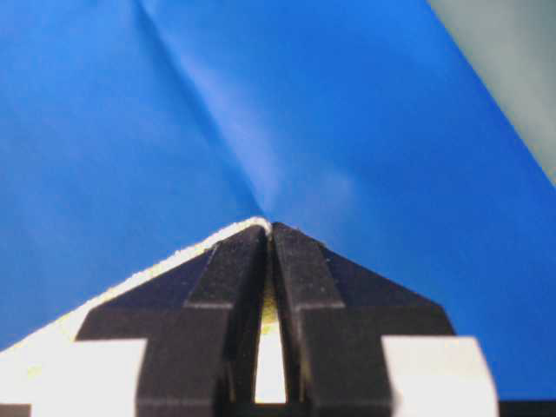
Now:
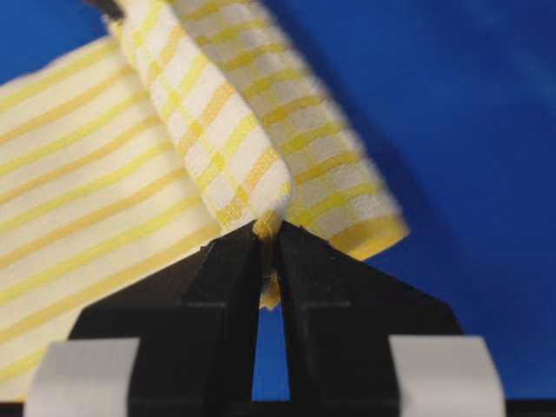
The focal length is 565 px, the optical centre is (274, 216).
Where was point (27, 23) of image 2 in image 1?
out of view
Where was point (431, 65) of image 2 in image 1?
hidden
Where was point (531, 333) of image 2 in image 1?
out of view
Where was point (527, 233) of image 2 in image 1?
out of view
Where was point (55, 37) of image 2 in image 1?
out of view
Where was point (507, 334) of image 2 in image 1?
out of view
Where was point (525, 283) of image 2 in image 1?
out of view
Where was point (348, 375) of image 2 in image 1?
on the gripper
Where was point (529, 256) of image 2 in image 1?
out of view
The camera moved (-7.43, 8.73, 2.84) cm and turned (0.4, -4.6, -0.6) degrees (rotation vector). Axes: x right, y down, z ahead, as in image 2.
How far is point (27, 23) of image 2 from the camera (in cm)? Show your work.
In image 1: out of view, so can't triangulate
Depth: about 27.1 cm
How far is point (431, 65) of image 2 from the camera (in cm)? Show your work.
In image 1: hidden, so can't triangulate
Depth: about 23.8 cm
